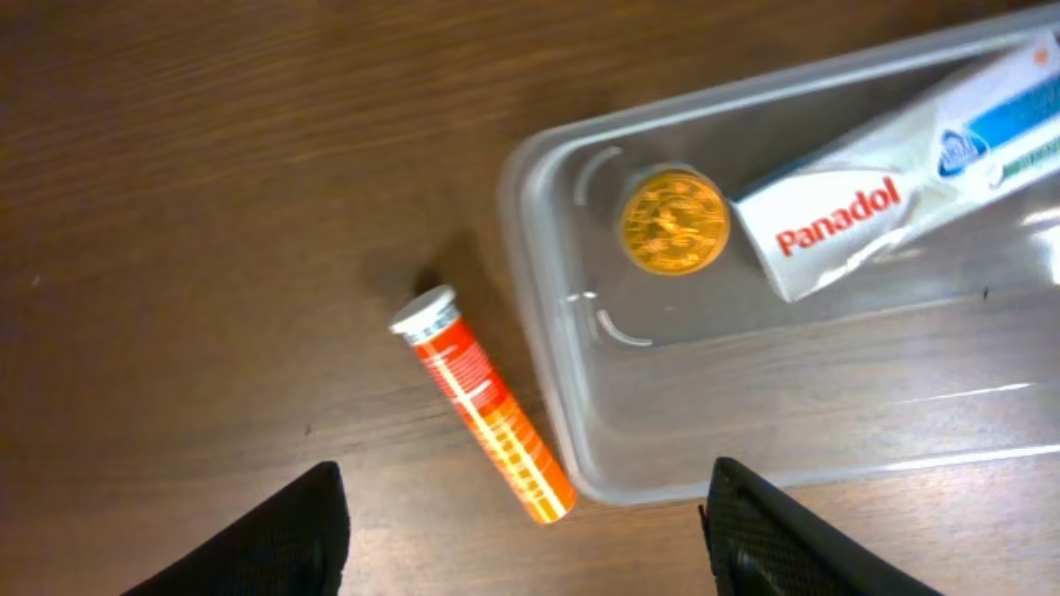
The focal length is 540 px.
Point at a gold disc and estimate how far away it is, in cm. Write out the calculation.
Pixel: (674, 214)
Opposite edges: (621, 223), (729, 223)
Apparent size = 729 - 621 = 108 px
Real size ~ 4.1 cm
Distance = focal length * real size / apparent size = 540 * 4.1 / 108 = 20.5 cm
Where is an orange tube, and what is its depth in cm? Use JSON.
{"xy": [428, 322], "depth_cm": 25.4}
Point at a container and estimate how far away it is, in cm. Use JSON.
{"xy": [881, 378], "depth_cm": 27.4}
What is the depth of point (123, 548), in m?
0.364
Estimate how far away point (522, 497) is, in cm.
29.5
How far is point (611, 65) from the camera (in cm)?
24.0
